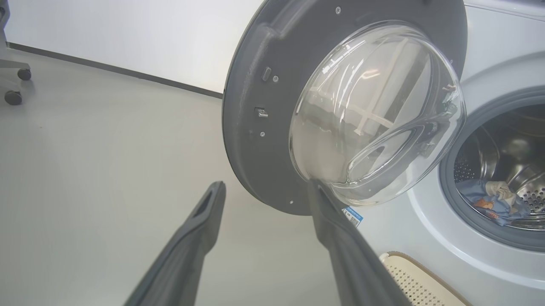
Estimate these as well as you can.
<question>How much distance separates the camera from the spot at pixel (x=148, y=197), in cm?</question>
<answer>About 66.1 centimeters</answer>
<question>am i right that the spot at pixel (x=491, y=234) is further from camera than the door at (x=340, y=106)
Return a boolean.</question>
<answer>True</answer>
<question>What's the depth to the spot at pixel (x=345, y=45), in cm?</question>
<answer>About 25.7 centimeters</answer>
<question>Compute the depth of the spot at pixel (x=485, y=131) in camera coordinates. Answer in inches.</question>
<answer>About 23.9 inches</answer>
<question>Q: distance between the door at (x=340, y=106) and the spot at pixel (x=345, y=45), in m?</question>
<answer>About 0.076 meters</answer>
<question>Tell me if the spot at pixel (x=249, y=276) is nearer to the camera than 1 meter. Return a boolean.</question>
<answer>True</answer>
